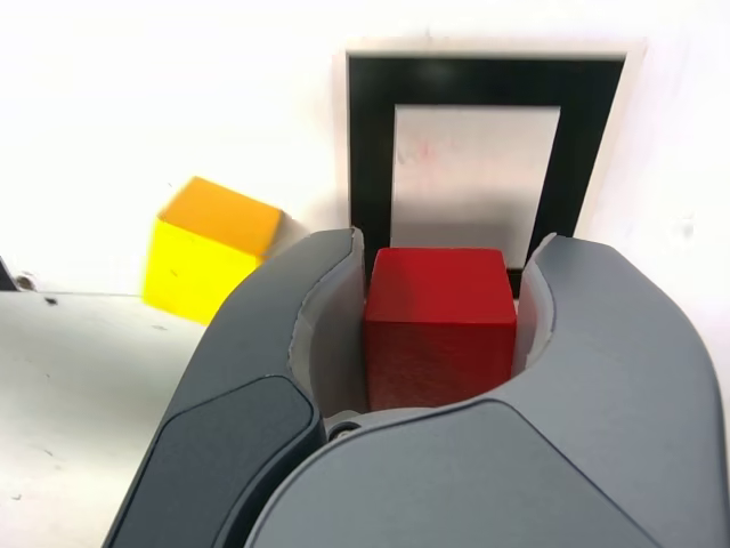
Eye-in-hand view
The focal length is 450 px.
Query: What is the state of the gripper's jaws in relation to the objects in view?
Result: Positioned around a block
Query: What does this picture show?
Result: The picture shows a grey gripper with a red block between its jaws, near a yellow block and a black square outline on a white surface.
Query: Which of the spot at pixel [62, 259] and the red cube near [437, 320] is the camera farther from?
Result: The spot at pixel [62, 259]
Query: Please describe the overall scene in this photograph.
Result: A grey gripper extends from the bottom of the view, with a red block between its two jaws. A yellow block with an orange-looking top face rests to the left on a brightly lit white surface. Behind the red block, a thick black square outline surrounds a pale centre.
